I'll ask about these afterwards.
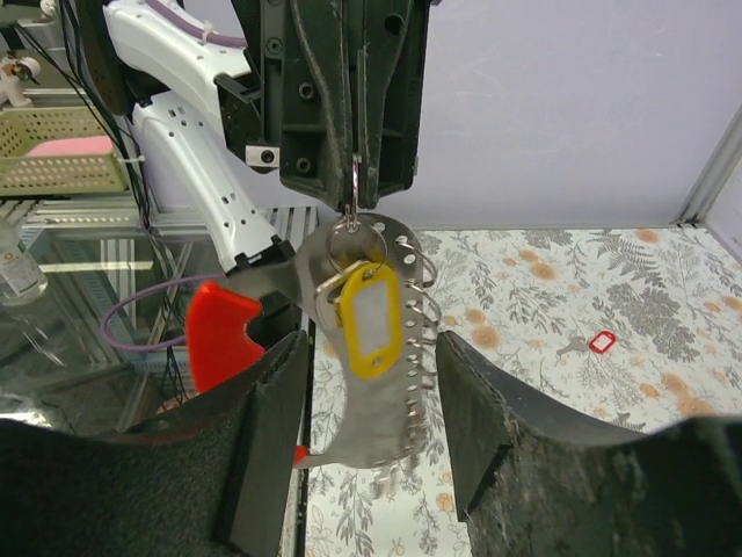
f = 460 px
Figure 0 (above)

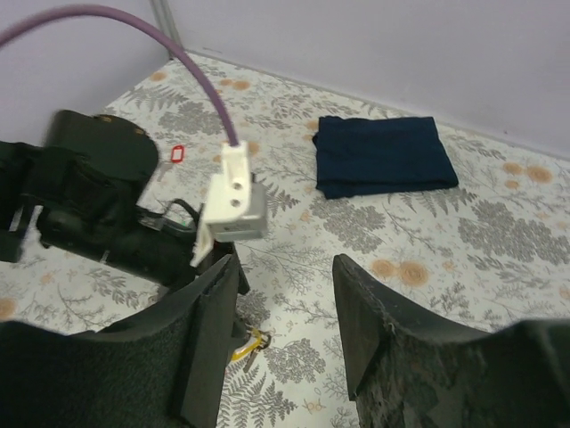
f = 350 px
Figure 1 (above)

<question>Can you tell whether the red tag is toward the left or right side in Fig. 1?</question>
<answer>left</answer>
